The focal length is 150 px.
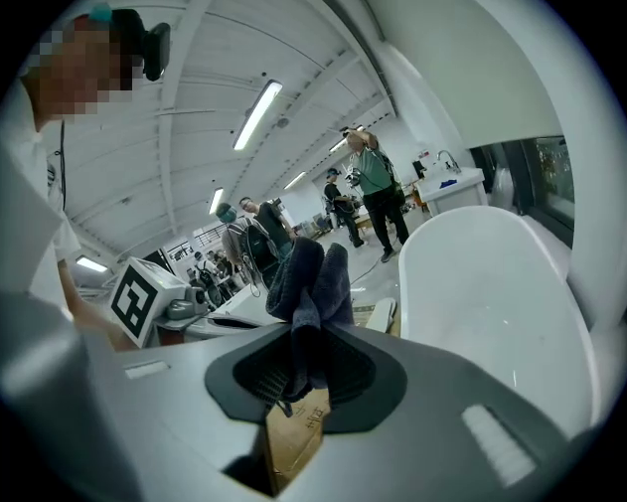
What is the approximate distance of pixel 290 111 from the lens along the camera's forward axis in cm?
200.6

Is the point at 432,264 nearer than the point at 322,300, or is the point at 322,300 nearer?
the point at 322,300

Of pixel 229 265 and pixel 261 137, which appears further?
pixel 229 265

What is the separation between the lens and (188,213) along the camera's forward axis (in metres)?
3.339

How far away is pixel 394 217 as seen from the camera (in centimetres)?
174.0

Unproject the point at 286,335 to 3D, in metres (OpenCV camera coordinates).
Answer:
(-0.017, 0.053, 0.087)

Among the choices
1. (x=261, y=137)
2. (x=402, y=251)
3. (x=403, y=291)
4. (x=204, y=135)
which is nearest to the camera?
(x=403, y=291)

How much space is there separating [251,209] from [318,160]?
3206 mm

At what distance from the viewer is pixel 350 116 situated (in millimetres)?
3002

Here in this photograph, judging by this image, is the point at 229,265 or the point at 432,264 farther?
the point at 229,265

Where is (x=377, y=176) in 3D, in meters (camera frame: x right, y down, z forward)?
(0.735, -0.861, 1.557)

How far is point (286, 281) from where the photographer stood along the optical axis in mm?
108

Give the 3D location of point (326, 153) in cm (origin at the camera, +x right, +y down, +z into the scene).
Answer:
(39.7, -295.9, 408.4)

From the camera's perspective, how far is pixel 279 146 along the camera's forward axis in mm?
3109

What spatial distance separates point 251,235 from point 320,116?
3.145 m

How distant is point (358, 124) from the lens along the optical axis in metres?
3.539

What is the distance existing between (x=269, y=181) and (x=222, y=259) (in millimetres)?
2864

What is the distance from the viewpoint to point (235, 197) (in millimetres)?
4276

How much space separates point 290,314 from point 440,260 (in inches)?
39.93

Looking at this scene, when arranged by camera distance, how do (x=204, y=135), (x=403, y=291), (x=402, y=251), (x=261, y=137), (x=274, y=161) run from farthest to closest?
(x=274, y=161) > (x=261, y=137) > (x=204, y=135) > (x=402, y=251) > (x=403, y=291)

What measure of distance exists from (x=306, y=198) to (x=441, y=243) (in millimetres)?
4364

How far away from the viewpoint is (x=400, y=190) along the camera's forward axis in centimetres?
169.5

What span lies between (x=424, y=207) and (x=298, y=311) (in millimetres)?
3894
